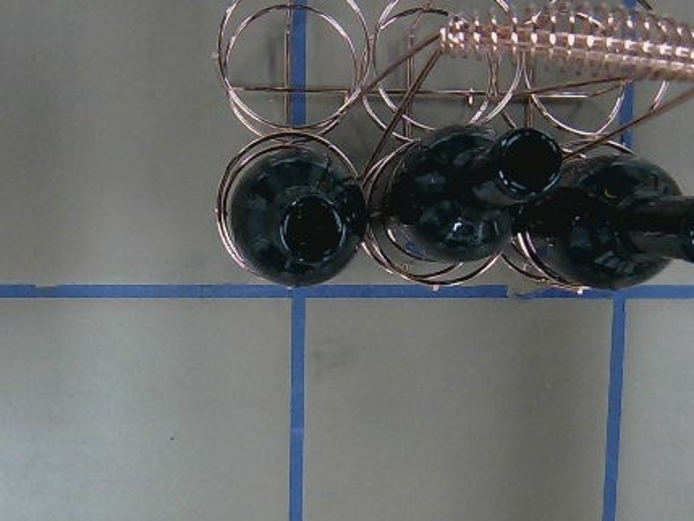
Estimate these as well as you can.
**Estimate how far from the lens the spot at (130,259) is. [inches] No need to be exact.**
21in

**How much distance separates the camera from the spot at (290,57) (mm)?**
539mm

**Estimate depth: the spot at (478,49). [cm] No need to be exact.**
24cm

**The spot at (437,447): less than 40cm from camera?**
no

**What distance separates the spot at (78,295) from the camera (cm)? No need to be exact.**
53cm

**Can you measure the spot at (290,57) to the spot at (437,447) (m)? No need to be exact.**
0.30m

